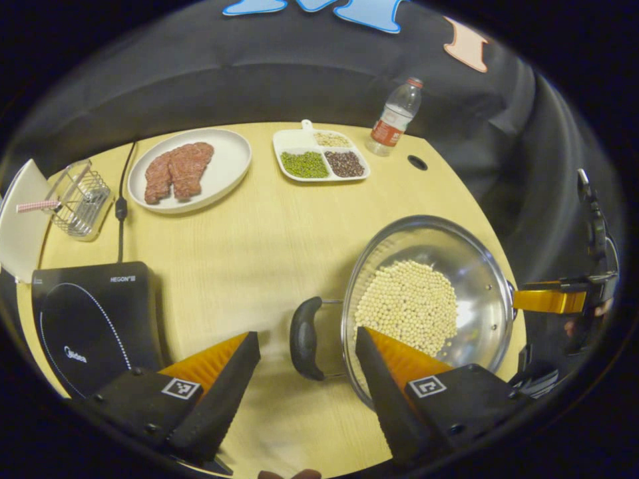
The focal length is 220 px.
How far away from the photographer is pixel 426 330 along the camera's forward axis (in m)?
0.241

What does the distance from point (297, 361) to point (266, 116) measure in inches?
20.29

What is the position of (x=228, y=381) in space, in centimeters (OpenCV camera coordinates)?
(-4.2, 7.7, 7.2)

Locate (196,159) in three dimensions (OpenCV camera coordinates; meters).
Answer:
(-0.198, -0.152, 0.283)

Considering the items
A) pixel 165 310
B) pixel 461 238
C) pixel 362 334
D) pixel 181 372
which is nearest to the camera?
pixel 181 372

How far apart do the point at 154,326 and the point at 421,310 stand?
0.319 meters

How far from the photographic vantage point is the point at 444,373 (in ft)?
0.221

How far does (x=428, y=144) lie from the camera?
546 millimetres

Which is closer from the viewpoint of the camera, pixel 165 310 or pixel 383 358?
pixel 383 358

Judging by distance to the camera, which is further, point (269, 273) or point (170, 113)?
point (170, 113)

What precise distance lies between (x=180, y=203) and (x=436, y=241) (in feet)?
1.221

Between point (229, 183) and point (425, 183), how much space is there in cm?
39.1

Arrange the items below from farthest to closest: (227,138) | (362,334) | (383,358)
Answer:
(227,138)
(362,334)
(383,358)

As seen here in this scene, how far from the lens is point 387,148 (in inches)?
15.89

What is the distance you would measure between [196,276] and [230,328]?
80 millimetres

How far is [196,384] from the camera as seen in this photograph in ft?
0.195

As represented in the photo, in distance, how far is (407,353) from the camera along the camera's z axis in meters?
0.101

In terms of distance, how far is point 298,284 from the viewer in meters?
0.242

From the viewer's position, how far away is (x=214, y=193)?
0.245 metres

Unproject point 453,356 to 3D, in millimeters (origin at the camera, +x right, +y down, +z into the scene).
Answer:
(205, 194, 221)

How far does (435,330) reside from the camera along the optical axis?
242 mm

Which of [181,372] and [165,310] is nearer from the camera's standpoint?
[181,372]

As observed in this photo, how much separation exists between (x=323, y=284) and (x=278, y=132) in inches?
13.39
